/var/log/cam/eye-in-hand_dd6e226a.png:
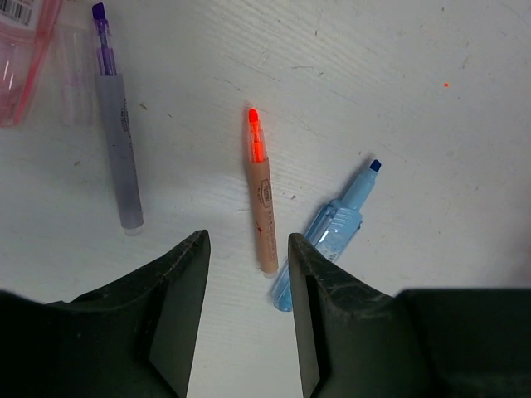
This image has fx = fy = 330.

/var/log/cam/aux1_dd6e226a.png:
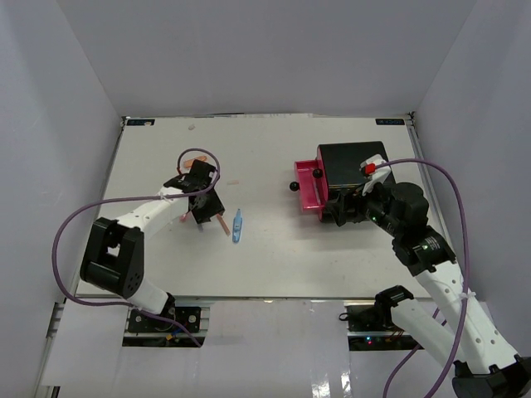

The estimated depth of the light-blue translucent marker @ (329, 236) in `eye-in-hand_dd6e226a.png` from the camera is 20 centimetres.
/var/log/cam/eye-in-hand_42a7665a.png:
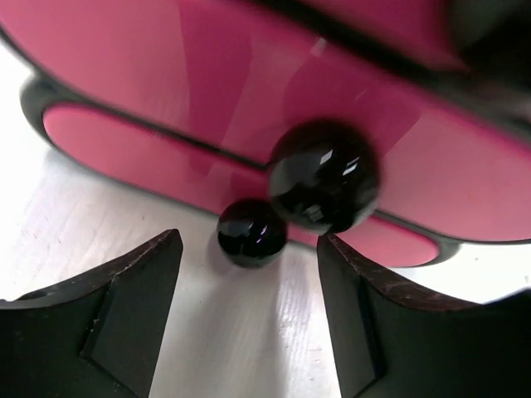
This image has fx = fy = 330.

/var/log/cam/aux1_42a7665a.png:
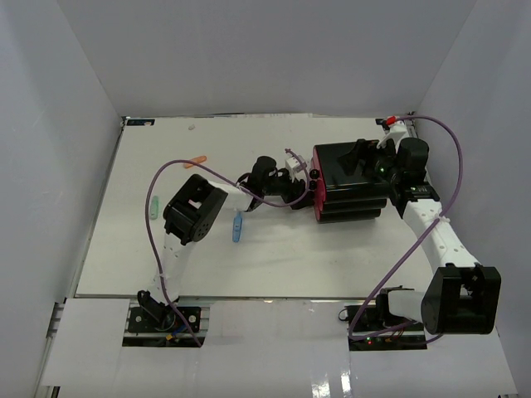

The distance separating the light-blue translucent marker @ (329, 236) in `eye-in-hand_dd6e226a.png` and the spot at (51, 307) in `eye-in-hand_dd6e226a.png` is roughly 17 centimetres.
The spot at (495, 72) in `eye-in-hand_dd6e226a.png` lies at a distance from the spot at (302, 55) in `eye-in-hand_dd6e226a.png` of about 12 centimetres.
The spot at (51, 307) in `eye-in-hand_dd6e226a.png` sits 4 centimetres from the camera.
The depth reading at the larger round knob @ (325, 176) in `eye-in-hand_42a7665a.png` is 9 centimetres.
